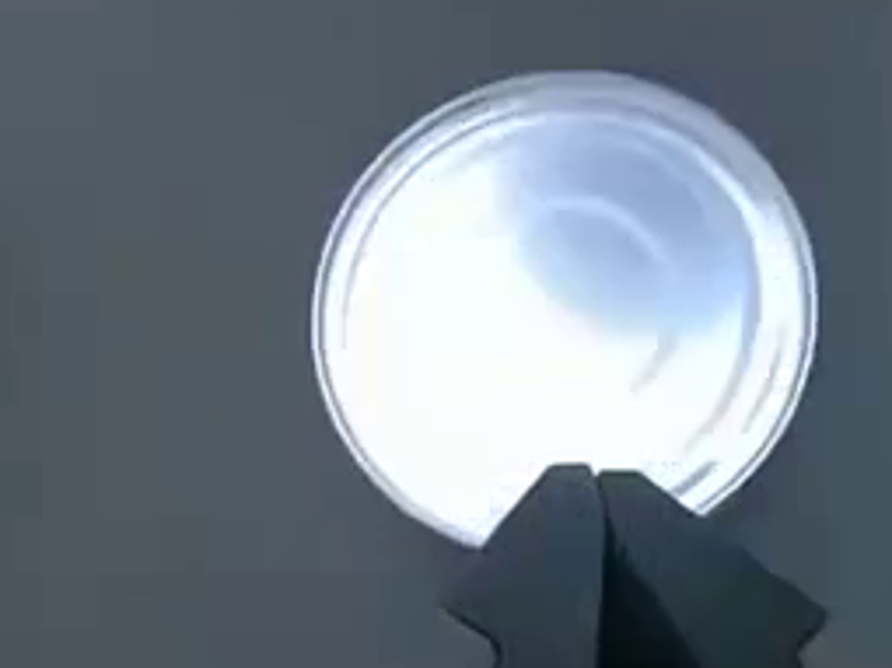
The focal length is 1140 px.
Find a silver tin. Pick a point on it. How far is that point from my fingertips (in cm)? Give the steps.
Where the fingertips would meet: pixel (606, 507), depth: about 10.9 cm
Silver tin: pixel (564, 302), depth: about 19.3 cm
Ahead = object depth - fingertip depth = 19.3 - 10.9 = 8.4 cm
Right of the fingertips: about 0.1 cm
Down from the fingertips: about -2.0 cm
Distance = sqrt(ahead^2 + right^2 + down^2) = sqrt(8.4^2 + 0.1^2 + (-2.0)^2) = 8.6 cm
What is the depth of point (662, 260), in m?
0.192
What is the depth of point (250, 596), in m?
0.223
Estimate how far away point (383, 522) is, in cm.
22.3
